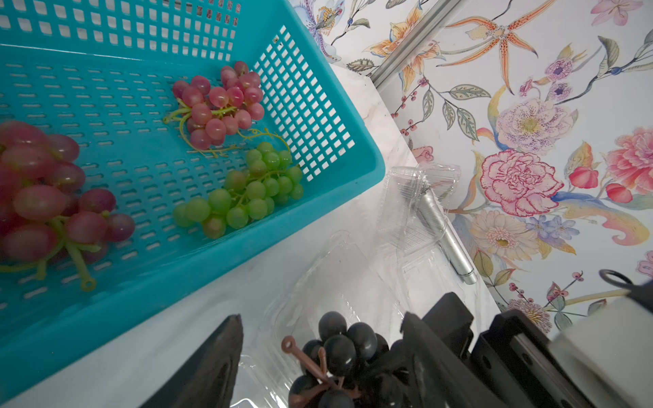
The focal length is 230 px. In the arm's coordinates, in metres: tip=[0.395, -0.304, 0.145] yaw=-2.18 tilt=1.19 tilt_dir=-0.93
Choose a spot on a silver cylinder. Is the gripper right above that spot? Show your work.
Silver cylinder: pixel (445, 240)
Going straight down, the gripper lands at: (222, 349)
Gap right in the picture ≈ 0.394 m
Gap up in the picture ≈ 0.189 m
Picture right, in the arm's axes = (cos(yaw), sin(yaw)) = (cos(-2.18), sin(-2.18)) = (-0.572, -0.820)
Picture up, in the arm's axes = (-sin(yaw), cos(yaw)) = (0.820, -0.572)
Move = gap right × picture right + gap up × picture up = 0.394 × (-0.572, -0.820) + 0.189 × (0.820, -0.572) = (-0.070, -0.431) m
Goal = tip + move = (0.395, -0.304) + (-0.070, -0.431) = (0.325, -0.735) m
Length of the move = √((-0.070)² + (-0.431)²) = 0.437 m
Lined up (within 0.02 m)? 0.437 ≥ 0.02, so no
